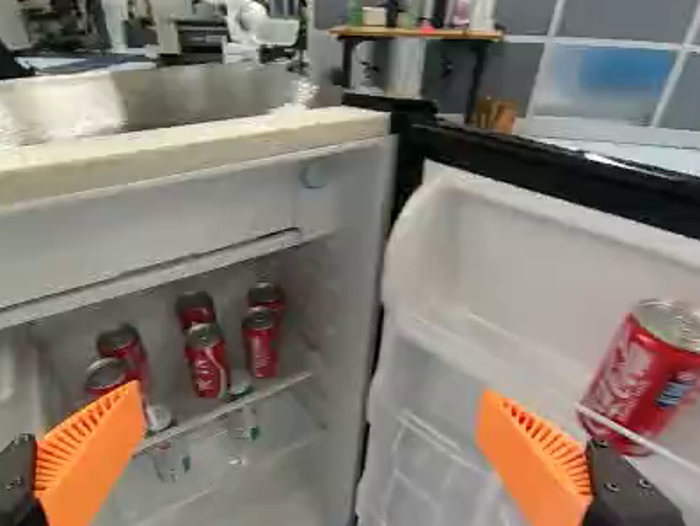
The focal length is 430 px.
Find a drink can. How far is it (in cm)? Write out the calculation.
Position in the image: (260, 324)
Opposite edges: (260, 308), (260, 377)
Size in the image = 377 - 308 = 69 px
Actual size ≈ 10.8 cm
Distance from the camera = focal length × actual size / size in the image = 430 × 10.8 / 69 = 67.3 cm
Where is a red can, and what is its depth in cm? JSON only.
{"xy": [667, 347], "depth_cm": 25.4}
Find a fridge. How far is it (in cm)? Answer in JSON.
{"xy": [450, 262], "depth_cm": 41.0}
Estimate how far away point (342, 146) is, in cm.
39.0
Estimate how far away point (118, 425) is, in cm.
15.7
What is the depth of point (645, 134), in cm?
312.0
